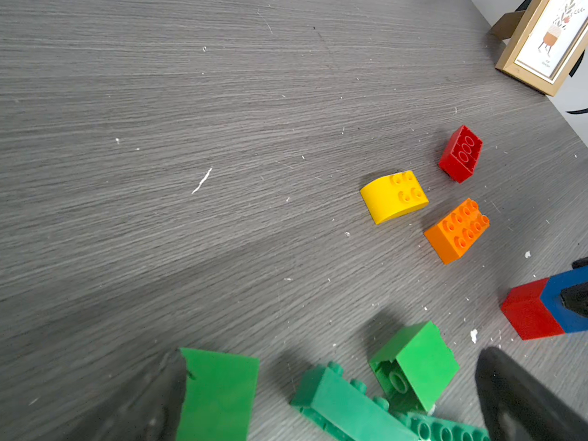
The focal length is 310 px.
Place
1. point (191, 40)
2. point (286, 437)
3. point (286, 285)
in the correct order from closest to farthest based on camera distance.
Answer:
point (286, 437), point (286, 285), point (191, 40)

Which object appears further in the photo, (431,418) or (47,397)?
(431,418)

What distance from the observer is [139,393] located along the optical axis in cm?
8.2

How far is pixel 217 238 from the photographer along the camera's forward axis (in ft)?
0.67

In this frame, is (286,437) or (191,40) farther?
(191,40)

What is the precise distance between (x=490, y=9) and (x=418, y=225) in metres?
0.70

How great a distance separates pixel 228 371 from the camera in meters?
0.15

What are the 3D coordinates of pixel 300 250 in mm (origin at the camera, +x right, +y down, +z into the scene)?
(6, 19, 222)

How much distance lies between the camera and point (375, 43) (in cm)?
38.2

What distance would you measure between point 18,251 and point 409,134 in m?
0.33

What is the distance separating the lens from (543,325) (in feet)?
0.80

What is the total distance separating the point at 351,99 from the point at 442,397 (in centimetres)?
26.1

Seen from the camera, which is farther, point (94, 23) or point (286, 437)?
point (94, 23)

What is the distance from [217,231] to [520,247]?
12.59 inches

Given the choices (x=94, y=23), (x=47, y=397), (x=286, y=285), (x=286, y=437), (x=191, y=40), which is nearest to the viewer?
(x=47, y=397)

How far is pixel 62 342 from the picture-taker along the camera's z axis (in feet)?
0.53

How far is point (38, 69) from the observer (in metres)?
0.21

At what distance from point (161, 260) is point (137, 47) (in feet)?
0.54

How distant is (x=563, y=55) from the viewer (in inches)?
19.91

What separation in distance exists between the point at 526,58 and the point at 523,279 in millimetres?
427

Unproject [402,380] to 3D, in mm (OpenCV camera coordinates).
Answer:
(67, 91, 189)

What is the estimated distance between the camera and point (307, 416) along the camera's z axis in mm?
180

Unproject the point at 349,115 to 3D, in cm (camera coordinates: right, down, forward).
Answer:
(5.8, -10.2, 30.3)
